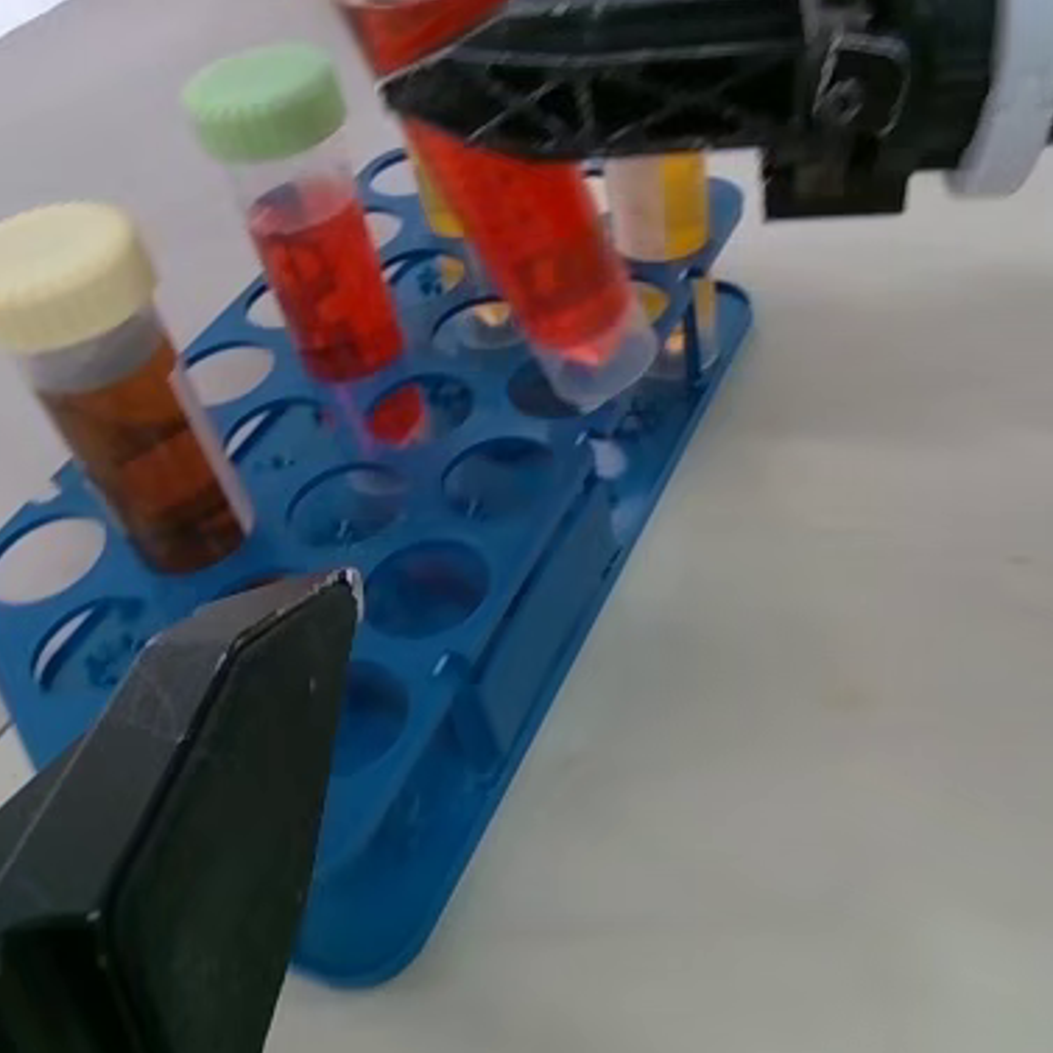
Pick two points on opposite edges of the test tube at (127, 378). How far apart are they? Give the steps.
True size ~ 7.9 cm
Endpoints: (11, 217), (242, 537)
Size in pixels = sqrt((242 - 11)**2 + (537 - 217)**2) = 395 px
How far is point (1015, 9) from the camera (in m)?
0.18
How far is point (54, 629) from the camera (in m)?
0.24
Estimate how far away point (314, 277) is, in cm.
26.7
